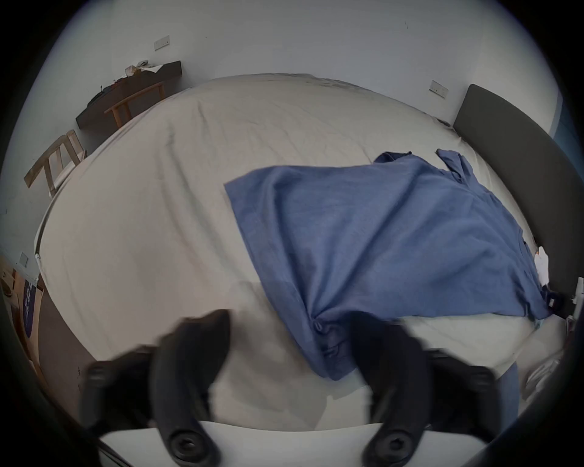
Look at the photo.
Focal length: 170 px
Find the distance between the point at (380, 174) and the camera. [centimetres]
The point at (380, 174) sits 19.4 centimetres from the camera.

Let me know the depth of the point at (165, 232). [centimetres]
From the viewpoint of this photo, the point at (165, 232) is 14.4 centimetres away.

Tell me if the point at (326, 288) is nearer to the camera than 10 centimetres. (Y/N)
N.

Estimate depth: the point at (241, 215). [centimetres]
The point at (241, 215) appears at a camera distance of 15.9 centimetres.

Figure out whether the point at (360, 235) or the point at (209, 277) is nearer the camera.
In this photo, of the point at (209, 277) and the point at (360, 235), the one closer to the camera is the point at (209, 277).

